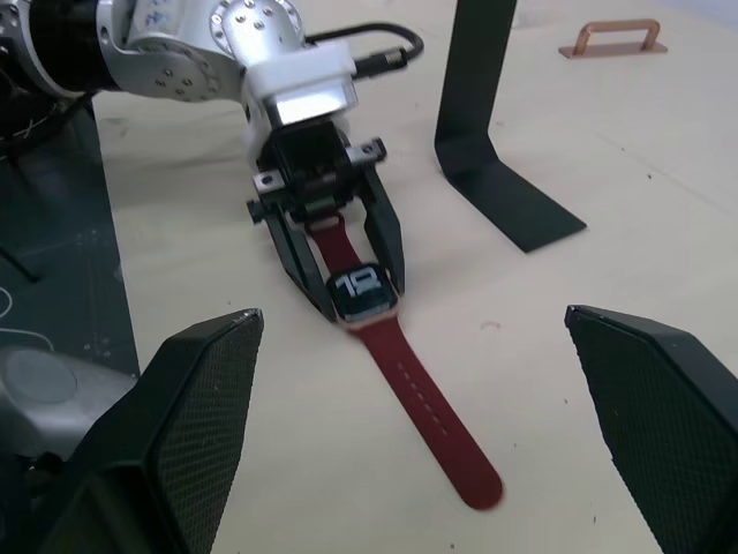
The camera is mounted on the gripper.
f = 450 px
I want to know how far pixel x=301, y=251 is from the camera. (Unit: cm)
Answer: 24.7 centimeters
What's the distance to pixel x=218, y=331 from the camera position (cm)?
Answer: 8.0 centimeters
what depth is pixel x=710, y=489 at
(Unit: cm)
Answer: 6.1 centimeters
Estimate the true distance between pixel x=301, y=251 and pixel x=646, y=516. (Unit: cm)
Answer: 19.8 centimeters
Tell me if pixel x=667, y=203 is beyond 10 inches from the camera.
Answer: yes
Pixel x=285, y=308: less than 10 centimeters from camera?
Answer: no
